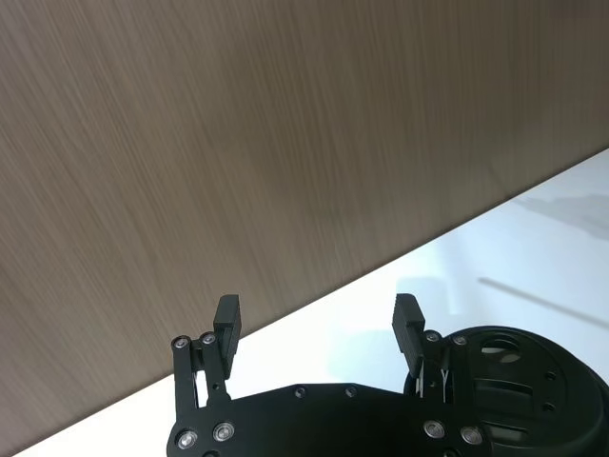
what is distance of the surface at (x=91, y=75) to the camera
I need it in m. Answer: 0.288
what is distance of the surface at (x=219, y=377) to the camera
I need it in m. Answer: 0.147
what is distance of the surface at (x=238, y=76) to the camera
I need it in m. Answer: 0.334
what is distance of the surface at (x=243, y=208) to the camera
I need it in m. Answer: 0.373
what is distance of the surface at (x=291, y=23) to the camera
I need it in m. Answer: 0.340
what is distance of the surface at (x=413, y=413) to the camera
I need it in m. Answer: 0.121
